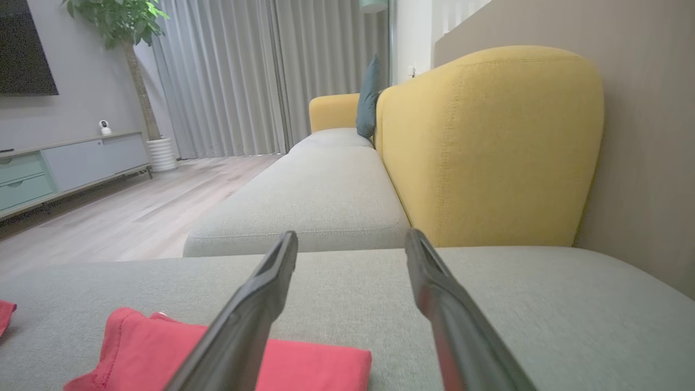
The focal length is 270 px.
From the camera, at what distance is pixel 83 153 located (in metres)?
2.034

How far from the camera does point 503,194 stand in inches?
19.44

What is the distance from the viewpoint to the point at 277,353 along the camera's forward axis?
0.702 feet

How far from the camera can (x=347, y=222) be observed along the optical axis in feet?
2.057

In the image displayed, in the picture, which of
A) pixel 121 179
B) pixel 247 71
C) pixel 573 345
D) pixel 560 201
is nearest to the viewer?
pixel 573 345

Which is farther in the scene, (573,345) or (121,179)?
(121,179)

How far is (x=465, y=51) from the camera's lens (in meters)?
1.105

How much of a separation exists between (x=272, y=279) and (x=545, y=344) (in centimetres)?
28.6

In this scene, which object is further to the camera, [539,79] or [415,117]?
[415,117]

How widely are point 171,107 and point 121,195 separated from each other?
5.983 ft

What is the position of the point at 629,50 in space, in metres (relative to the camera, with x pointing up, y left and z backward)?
(0.279, -0.469, -0.417)

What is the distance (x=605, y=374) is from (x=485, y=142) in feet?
1.185

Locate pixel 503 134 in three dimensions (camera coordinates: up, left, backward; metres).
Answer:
(0.142, -0.265, -0.454)

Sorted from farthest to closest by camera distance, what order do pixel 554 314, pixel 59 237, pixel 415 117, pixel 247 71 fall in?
pixel 247 71 > pixel 59 237 > pixel 415 117 > pixel 554 314

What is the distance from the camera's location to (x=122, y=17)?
242.5cm

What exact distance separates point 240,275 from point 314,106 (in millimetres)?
2654

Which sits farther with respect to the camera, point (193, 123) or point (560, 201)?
point (193, 123)

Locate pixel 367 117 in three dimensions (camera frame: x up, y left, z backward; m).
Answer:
(0.649, -0.122, -1.735)

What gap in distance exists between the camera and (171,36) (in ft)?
10.427

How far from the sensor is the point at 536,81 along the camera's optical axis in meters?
0.429

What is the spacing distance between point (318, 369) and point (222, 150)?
4046mm

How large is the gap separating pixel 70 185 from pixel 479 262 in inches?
108.81

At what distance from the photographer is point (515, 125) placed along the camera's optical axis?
448 mm
